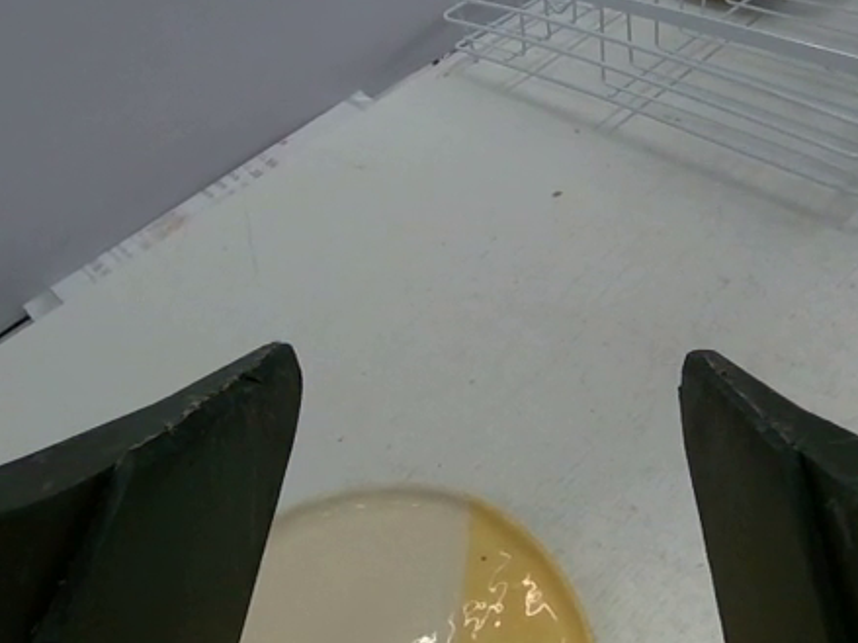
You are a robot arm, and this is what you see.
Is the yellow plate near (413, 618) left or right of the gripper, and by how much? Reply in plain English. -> About 0.039 m to the left, I think.
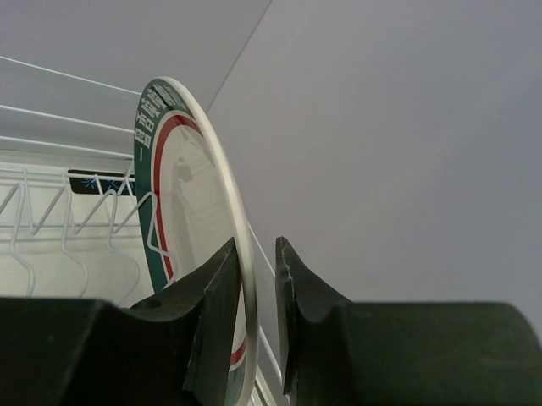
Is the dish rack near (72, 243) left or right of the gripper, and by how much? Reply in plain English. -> About 0.174 m to the left, I think.
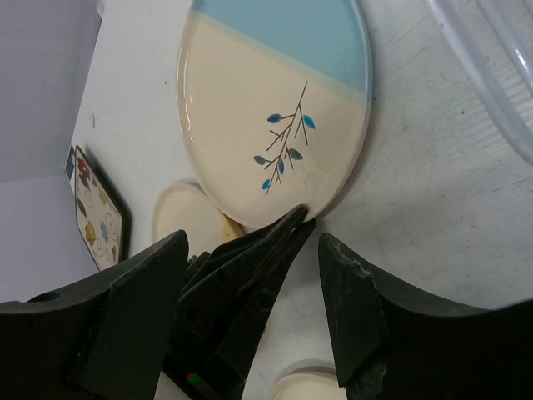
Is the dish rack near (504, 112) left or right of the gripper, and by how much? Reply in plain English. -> About 0.117 m to the right, I think.
